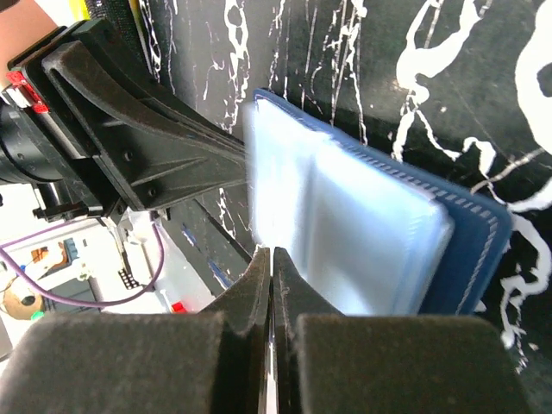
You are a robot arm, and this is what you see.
[request] From where this photo was taken, how far away is the surface at (515, 68)? Answer in cm. Digits only.
[reply] 9.6
[request] Find the depth of the surface at (534, 289). Answer in cm. Digits only.
[reply] 11.1
[request] Would you say the surface at (122, 286) is behind the surface at (109, 198), depth-wise, from the camera's view? Reply YES or NO.
[reply] YES.
[request] distance from camera to the surface at (303, 151)? Answer in cm. Digits only.
[reply] 15.3
